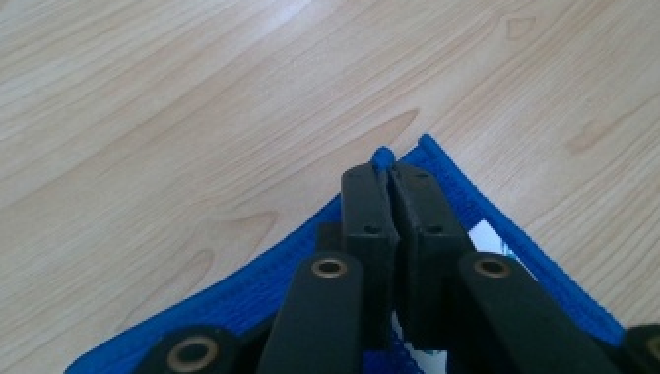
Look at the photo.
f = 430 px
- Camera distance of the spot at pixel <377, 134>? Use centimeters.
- The spot at pixel <377, 134> has a depth from the camera of 17.0 cm.
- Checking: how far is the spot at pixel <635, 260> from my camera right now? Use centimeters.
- The distance between the lens and the spot at pixel <635, 260> is 14.8 cm.
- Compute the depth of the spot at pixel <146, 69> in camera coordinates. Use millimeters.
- The depth of the spot at pixel <146, 69> is 184 mm.
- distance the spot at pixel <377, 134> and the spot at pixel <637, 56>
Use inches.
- A string stretched from the spot at pixel <377, 134> to the spot at pixel <637, 56> would measure 5.2 in.
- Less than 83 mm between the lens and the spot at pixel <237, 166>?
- No.
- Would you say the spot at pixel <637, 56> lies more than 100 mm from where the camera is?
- Yes.
